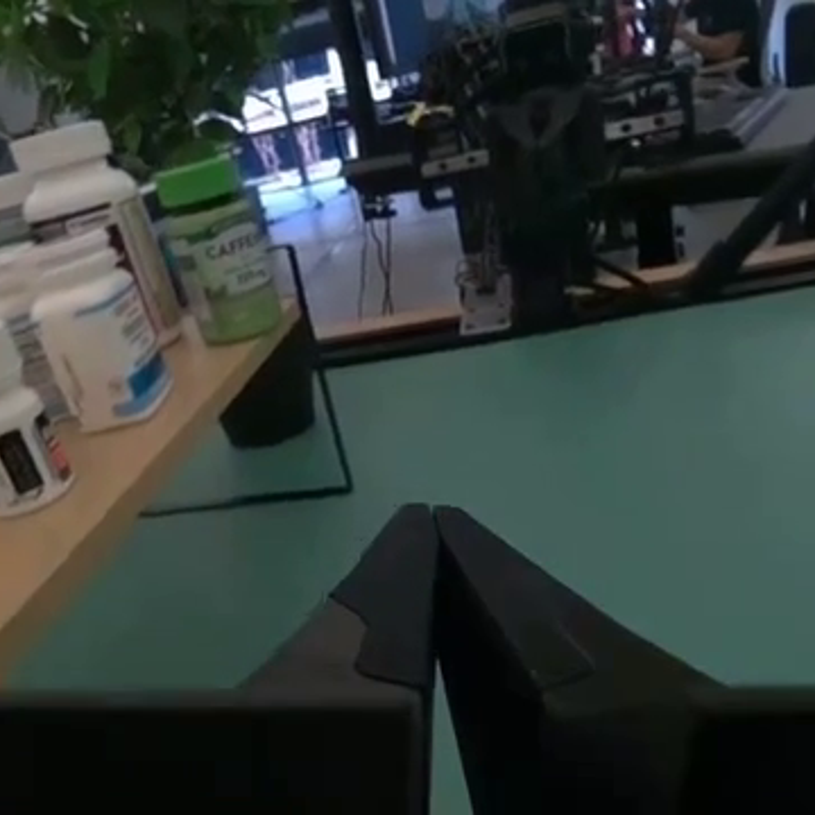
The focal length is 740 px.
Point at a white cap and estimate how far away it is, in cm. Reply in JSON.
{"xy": [71, 146], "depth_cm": 39.1}
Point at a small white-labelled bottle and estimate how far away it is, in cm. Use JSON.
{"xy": [96, 329], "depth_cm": 30.7}
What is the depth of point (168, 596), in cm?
46.1
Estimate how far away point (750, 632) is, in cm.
32.4
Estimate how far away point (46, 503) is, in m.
0.268
